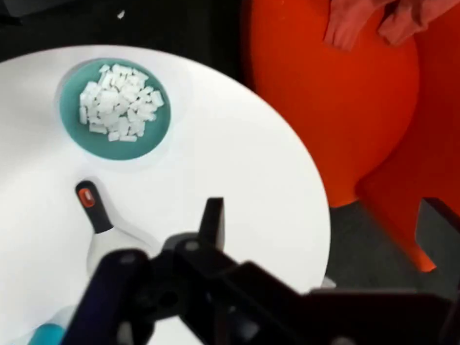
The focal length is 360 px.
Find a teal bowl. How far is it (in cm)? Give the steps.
Location: (115, 150)
Edge pixels: (115, 58), (115, 160)
Apparent span = 160 - 58 = 102 px
Physical span ≈ 17.7 cm
Depth = focal length * physical span / apparent span = 360 * 17.7 / 102 = 62.5 cm
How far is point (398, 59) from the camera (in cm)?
114.3
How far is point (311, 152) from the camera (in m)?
1.161
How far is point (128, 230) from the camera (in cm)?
74.6
